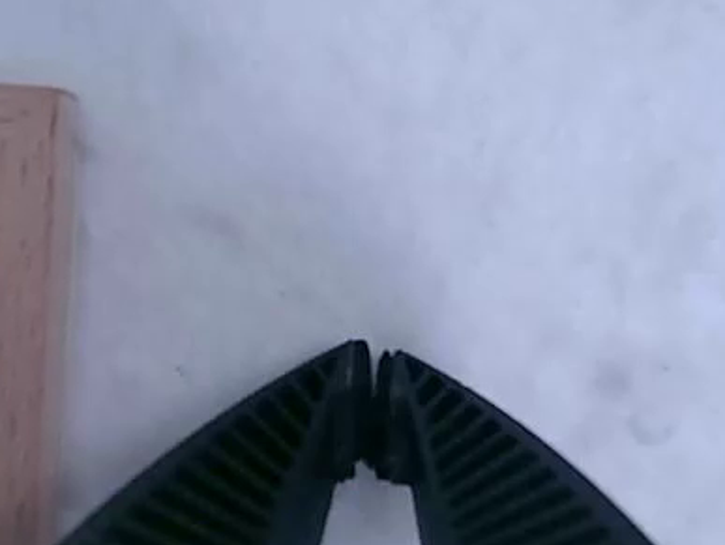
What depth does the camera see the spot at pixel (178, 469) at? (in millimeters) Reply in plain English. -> In this image, the depth of the spot at pixel (178, 469) is roughly 102 millimeters.
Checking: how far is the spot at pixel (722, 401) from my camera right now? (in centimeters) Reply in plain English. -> From where the picture was taken, the spot at pixel (722, 401) is about 12.3 centimeters away.
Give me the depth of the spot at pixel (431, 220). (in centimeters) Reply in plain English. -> The z-distance from the camera to the spot at pixel (431, 220) is 12.5 centimeters.
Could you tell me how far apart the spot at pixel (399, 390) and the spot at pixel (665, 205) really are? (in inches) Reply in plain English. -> In the real scene, the spot at pixel (399, 390) and the spot at pixel (665, 205) are separated by 1.9 inches, point to point.
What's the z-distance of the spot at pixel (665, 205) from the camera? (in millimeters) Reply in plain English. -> The spot at pixel (665, 205) is at a depth of 124 millimeters.
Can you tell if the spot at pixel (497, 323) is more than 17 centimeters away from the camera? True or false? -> False.
